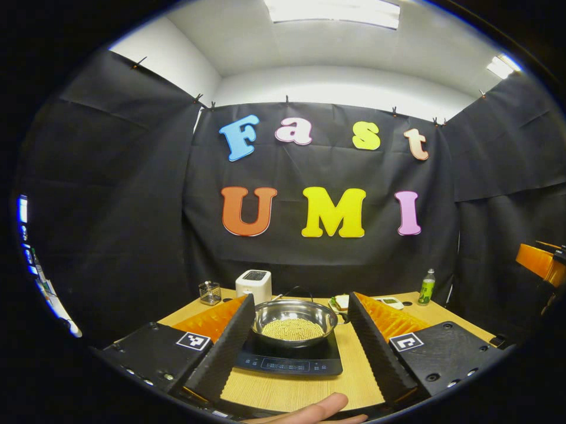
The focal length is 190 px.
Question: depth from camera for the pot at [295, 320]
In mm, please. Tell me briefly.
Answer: 523 mm.

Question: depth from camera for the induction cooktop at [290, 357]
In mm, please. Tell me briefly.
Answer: 328 mm.

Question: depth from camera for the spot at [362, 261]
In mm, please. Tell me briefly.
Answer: 964 mm.

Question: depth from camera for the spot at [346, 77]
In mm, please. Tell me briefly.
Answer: 1376 mm.

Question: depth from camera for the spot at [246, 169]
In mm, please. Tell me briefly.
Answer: 1092 mm.

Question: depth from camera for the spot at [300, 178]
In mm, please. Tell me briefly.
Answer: 1064 mm.

